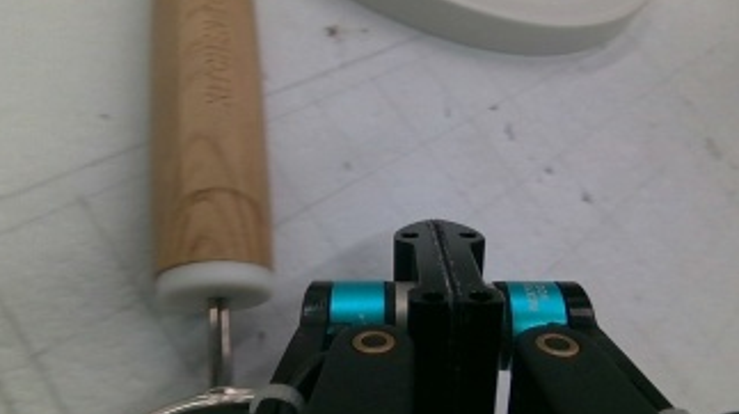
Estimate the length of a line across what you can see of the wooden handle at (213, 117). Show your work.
True size ≈ 2.2 cm
Opposite edges: (151, 121), (261, 115)
Size in the image = √((261 − 151)² + (121 − 115)²) = 110 px
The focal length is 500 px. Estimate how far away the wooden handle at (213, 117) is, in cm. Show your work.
Depth = focal length × true size / size in the image = 500 × 2.2 / 110 = 10.0 cm
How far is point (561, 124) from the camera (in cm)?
16.1
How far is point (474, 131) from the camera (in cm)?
14.6
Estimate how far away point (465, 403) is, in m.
0.076
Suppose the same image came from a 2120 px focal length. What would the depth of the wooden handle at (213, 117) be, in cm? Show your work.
Depth = focal length × true size / size in the image = 2120 × 2.2 / 110 = 42.4 cm
